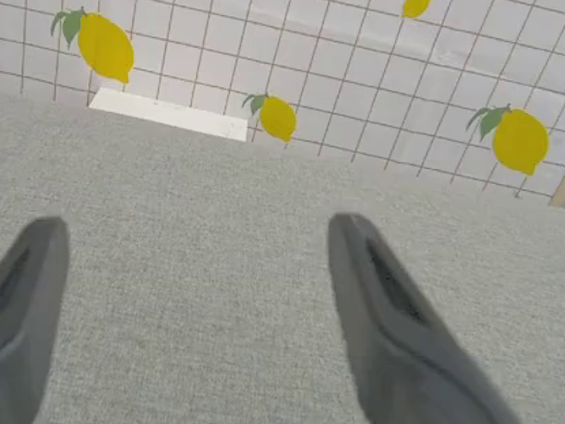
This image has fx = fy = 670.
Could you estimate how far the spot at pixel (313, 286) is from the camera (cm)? About 30.9 centimetres.
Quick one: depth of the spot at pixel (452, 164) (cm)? About 91.2 centimetres.
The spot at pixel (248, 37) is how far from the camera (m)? About 0.821 metres from the camera.
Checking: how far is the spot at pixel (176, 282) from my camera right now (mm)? Depth: 287 millimetres.
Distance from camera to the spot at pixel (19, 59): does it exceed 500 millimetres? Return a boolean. true
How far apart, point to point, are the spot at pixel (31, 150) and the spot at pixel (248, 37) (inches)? Close to 20.3 inches.
